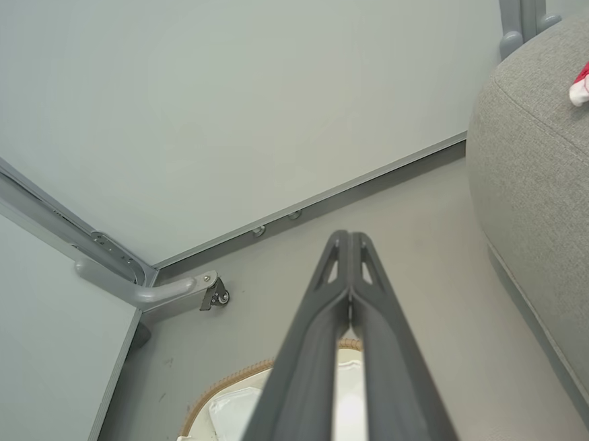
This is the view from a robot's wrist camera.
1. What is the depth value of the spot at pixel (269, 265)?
0.804 m.
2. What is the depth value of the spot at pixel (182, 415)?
0.658 m.
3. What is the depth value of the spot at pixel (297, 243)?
0.803 m.
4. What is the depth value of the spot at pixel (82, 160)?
0.699 m.
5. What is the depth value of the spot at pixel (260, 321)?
0.704 m.
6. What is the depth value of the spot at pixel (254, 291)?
0.771 m.
